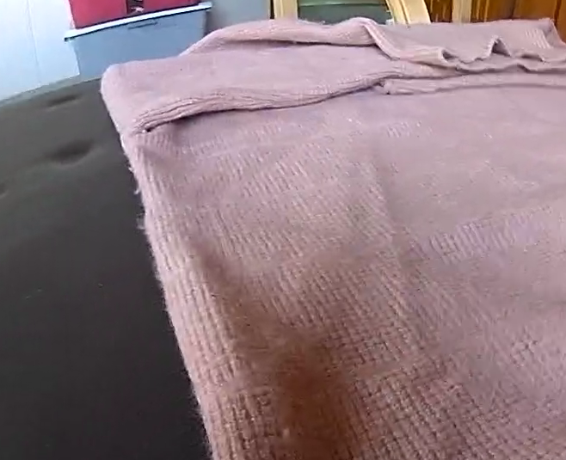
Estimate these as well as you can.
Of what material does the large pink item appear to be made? It appears to be made of soft knitted yarn.
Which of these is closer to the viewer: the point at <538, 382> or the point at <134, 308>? the point at <538, 382>
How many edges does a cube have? Twelve edges
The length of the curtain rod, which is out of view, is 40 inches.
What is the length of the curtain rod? 40 inches
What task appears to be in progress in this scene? A knitted item appears to be being folded or laid out on a dark surface.
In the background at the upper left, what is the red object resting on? A grey-blue plastic bin
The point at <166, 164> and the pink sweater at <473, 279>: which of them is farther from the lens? the point at <166, 164>
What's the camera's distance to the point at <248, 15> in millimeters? 2488 mm
